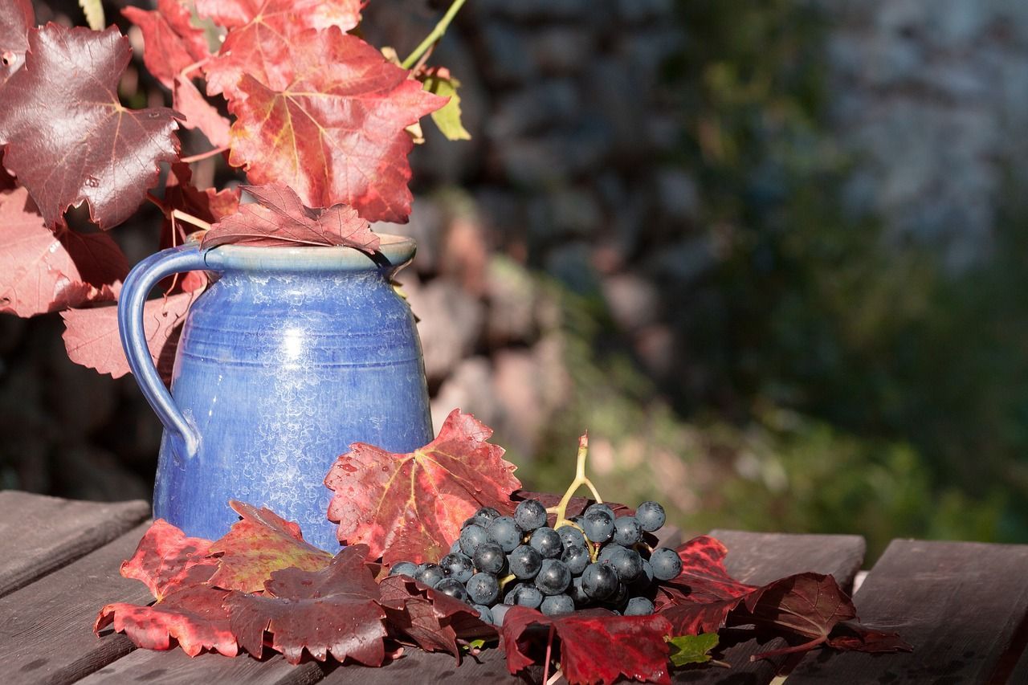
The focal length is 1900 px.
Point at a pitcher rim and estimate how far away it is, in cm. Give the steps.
Pixel: (312, 256)
Endpoints: (204, 260), (415, 250)
Size in the image = sqrt((415 - 204)^2 + (260 - 250)^2) = 211 px
Physical size: about 10.5 cm
Depth = focal length * physical size / size in the image = 1900 * 10.5 / 211 = 94.5 cm
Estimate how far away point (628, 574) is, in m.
0.863
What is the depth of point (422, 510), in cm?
91.5
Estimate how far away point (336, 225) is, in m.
0.932
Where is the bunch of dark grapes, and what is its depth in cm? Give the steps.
Pixel: (552, 561)
Endpoints: (389, 572), (678, 556)
Size in the image = sqrt((678 - 389)^2 + (572 - 556)^2) = 289 px
Physical size: about 13.2 cm
Depth = focal length * physical size / size in the image = 1900 * 13.2 / 289 = 86.8 cm
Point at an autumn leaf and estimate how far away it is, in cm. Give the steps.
Pixel: (333, 125)
Endpoints: (237, 91), (407, 152)
Size in the image = sqrt((407 - 237)^2 + (152 - 91)^2) = 181 px
Physical size: about 9.5 cm
Depth = focal length * physical size / size in the image = 1900 * 9.5 / 181 = 99.7 cm
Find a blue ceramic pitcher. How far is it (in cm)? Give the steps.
Pixel: (275, 378)
Endpoints: (155, 515), (411, 242)
Size in the image = sqrt((411 - 155)^2 + (515 - 242)^2) = 374 px
Physical size: about 18.5 cm
Depth = focal length * physical size / size in the image = 1900 * 18.5 / 374 = 94.0 cm
